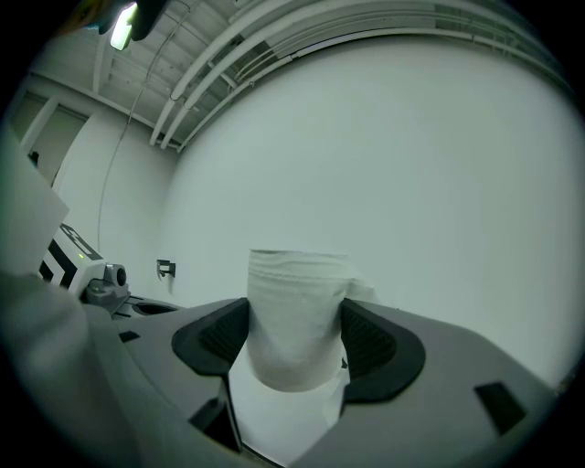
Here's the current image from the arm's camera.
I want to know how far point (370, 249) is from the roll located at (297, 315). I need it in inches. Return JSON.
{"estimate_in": 9.3}
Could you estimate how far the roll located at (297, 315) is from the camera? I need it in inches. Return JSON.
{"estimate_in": 2.9}
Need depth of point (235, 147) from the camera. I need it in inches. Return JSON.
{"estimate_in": 24.8}
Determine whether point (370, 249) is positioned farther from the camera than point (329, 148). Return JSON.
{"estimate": false}
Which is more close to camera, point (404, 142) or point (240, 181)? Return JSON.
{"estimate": "point (404, 142)"}
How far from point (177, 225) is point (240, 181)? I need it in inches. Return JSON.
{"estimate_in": 30.0}
